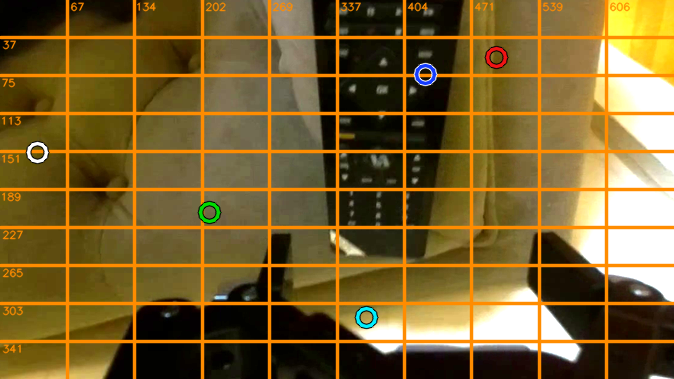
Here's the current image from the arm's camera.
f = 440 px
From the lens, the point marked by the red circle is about 9.4 inches away.
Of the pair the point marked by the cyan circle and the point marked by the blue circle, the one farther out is the point marked by the cyan circle.
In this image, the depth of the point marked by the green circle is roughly 10.9 inches.
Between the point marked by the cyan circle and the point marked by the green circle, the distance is 7.1 inches.
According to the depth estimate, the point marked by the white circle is 13.8 inches from the camera.
